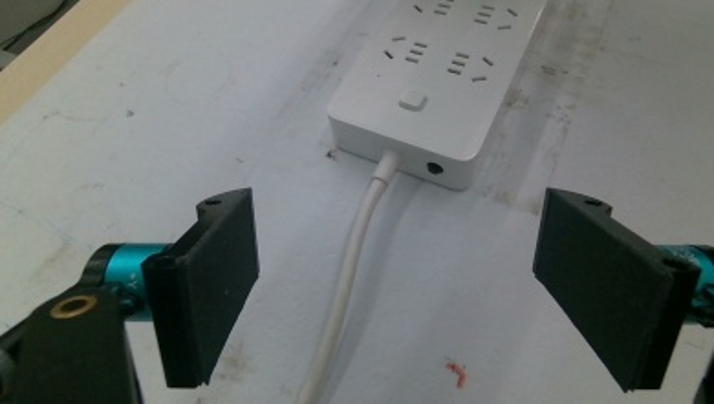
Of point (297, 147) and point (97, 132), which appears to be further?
point (97, 132)

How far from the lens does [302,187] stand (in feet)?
0.76

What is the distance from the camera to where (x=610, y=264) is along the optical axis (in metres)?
0.08

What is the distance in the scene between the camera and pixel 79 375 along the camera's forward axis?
0.05 meters

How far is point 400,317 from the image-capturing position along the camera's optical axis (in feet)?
0.62

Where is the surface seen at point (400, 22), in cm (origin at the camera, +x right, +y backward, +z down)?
(2.6, -24.1, -10.9)

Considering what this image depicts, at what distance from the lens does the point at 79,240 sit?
238 mm

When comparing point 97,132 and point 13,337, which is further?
point 97,132

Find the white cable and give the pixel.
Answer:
(352, 264)

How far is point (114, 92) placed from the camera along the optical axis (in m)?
0.30

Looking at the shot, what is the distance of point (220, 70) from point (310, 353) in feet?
0.69

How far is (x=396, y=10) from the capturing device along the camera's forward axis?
0.813 ft

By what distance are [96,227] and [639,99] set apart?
0.33 metres

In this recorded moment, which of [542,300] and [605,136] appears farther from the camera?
[605,136]

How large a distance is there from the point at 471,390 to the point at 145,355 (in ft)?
0.52

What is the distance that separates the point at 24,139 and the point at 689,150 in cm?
42.3

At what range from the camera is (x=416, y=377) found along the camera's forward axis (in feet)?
0.58

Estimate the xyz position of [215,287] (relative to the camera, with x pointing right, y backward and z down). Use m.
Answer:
(-0.029, -0.082, 0.018)
